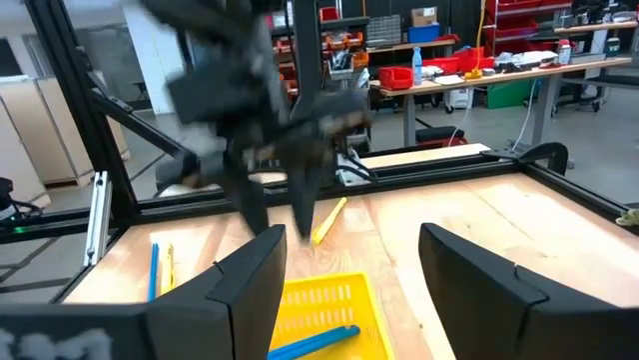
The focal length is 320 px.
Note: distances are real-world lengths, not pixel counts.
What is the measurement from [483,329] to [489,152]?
2.129 feet

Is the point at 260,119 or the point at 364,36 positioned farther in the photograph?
the point at 364,36

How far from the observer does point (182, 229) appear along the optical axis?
21.17 inches

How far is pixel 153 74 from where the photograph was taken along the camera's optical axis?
15.483 ft

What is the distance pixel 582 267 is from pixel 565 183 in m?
0.20

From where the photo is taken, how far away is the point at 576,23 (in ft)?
10.96

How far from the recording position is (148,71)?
4.69 m

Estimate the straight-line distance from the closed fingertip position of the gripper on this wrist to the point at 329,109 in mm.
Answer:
134

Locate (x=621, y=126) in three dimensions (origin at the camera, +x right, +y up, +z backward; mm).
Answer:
(2935, 536, -3112)

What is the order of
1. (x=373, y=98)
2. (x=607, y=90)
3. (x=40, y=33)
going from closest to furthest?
(x=40, y=33), (x=373, y=98), (x=607, y=90)

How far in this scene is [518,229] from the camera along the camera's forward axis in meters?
0.43

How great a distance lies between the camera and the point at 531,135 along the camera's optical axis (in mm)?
3030

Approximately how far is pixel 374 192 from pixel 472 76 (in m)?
1.98

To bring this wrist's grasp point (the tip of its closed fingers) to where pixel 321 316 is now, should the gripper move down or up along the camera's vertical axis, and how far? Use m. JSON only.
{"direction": "down", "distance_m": 0.112}

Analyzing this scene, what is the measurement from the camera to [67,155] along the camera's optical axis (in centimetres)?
319.7

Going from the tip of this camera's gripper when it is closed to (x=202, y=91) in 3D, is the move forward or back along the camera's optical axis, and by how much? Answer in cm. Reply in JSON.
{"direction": "forward", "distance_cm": 9.3}

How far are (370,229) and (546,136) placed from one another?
3084 millimetres

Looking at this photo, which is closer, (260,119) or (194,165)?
(260,119)

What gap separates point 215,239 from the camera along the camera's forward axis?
0.50 meters

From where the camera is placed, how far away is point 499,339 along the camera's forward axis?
0.212 ft

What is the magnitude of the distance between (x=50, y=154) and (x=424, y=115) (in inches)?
167.86

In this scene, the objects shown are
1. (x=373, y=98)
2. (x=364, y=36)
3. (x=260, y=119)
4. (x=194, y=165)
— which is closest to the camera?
(x=260, y=119)

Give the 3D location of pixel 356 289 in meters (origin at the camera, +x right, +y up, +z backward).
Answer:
(0.034, -0.102, -0.305)

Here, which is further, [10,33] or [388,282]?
[10,33]

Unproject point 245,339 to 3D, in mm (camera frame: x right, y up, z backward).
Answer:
(-16, -33, -66)

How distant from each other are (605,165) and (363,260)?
2.90 m

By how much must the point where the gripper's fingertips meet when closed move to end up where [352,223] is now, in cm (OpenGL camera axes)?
(3.9, -4.6, -38.7)
